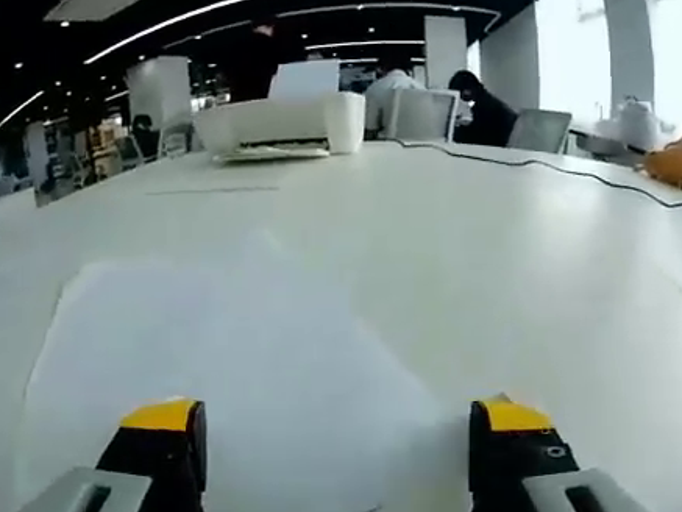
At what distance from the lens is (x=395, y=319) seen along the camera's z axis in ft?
0.591

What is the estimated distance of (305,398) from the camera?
0.131 metres

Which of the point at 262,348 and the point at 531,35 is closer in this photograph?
the point at 262,348

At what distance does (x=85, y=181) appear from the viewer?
386.4 centimetres

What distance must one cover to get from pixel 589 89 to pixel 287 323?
351.2 centimetres

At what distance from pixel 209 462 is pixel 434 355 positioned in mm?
112

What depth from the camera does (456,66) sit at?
4584 mm

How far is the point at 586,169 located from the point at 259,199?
79.1cm

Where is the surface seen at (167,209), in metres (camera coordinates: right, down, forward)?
(-0.248, -0.066, 0.423)

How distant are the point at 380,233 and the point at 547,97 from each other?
4.230 metres

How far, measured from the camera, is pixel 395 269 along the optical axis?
0.234 m

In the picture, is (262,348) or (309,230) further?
(309,230)

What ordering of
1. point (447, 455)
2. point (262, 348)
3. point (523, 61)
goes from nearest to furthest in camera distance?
1. point (447, 455)
2. point (262, 348)
3. point (523, 61)

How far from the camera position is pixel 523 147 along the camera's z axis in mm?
1296

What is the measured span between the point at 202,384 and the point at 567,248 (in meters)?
0.303

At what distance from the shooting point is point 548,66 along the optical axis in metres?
2.901

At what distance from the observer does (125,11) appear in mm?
2702

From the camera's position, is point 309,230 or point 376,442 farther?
point 309,230

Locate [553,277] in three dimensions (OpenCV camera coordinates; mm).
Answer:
(159, 16, 209)

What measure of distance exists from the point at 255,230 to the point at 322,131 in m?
0.515

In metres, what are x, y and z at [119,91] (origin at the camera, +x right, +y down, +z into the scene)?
(-4.062, -3.038, 4.472)

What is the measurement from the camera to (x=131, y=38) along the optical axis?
347.0 cm

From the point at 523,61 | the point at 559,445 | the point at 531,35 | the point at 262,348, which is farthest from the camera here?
the point at 523,61
